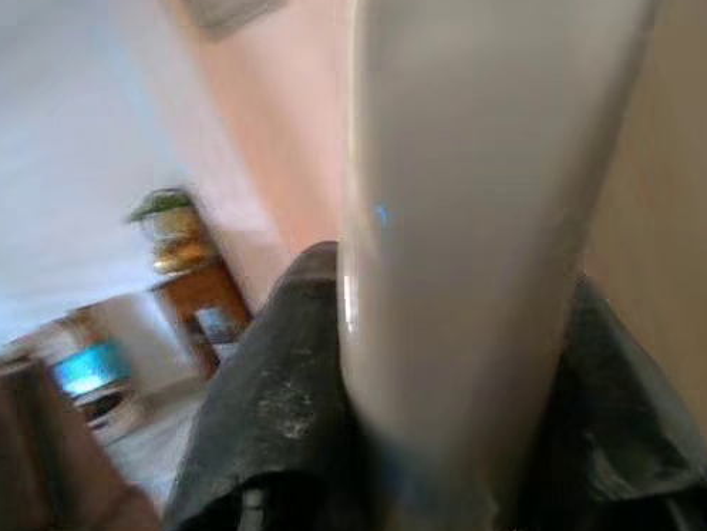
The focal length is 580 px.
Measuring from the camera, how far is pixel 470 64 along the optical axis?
72 millimetres

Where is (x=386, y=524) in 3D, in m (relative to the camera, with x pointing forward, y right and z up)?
(0.064, 0.004, -0.029)

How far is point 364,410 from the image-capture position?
0.198 ft

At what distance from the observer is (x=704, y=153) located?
87.8 centimetres

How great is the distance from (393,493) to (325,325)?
0.065 feet

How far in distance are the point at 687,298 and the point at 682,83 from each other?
1.143 ft

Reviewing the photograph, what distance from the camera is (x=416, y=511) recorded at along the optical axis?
0.06 m

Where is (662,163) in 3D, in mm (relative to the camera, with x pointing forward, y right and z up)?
(890, 492, 163)

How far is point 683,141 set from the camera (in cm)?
87.9

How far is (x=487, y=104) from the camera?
73mm

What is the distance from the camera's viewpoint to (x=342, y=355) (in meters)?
0.06

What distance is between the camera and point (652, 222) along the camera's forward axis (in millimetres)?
914

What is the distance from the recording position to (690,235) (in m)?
0.91

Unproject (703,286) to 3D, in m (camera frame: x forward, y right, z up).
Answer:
(0.927, 0.583, -0.035)
